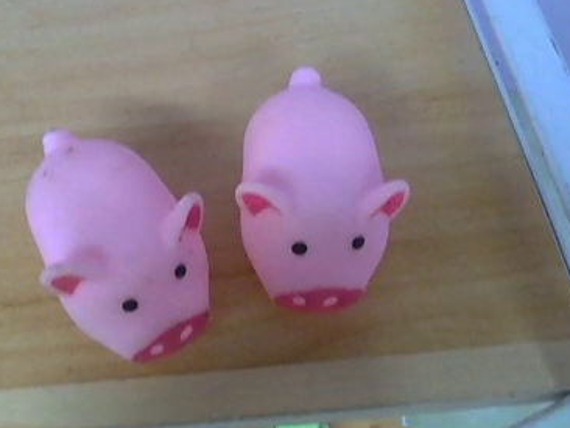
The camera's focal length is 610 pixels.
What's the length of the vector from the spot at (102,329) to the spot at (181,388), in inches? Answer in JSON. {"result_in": 0.9}
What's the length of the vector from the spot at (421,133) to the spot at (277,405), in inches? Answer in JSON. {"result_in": 3.0}
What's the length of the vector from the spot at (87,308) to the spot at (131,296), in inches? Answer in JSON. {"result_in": 0.3}
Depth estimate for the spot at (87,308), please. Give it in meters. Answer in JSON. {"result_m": 0.109}
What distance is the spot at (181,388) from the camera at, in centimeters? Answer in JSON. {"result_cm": 12.2}
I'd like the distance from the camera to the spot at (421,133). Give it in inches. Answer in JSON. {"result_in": 6.2}
